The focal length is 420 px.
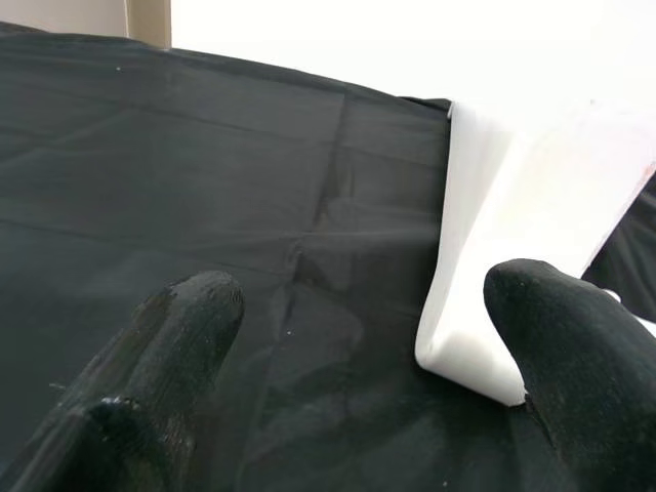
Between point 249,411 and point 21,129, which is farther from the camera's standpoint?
point 21,129

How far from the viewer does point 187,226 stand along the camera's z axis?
0.882 feet

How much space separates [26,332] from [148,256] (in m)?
0.07

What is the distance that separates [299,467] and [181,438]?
0.299 ft

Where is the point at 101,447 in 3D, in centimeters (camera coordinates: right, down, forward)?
(-3.1, 2.9, 5.7)

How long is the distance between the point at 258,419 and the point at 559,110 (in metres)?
0.15

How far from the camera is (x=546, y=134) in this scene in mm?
133

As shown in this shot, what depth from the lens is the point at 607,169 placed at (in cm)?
12.9

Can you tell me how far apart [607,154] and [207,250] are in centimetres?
20.4

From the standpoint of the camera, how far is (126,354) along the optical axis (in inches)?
2.56

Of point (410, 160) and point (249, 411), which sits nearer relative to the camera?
point (249, 411)

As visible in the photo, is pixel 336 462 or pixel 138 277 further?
pixel 138 277

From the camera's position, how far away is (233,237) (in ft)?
0.87

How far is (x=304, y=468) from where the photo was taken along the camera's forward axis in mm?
145

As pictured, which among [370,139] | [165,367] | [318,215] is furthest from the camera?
[370,139]

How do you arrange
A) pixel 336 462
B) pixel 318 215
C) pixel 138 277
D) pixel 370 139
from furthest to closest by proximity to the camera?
pixel 370 139, pixel 318 215, pixel 138 277, pixel 336 462

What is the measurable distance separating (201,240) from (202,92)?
0.872 ft

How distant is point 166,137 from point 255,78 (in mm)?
186

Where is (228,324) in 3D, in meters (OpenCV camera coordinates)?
(-0.022, 0.018, 0.089)

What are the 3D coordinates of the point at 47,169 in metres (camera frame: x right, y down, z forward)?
(-0.203, -0.050, 0.297)

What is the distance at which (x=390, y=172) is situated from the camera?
386 millimetres

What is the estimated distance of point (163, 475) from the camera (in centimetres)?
6.4

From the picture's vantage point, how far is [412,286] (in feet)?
0.82
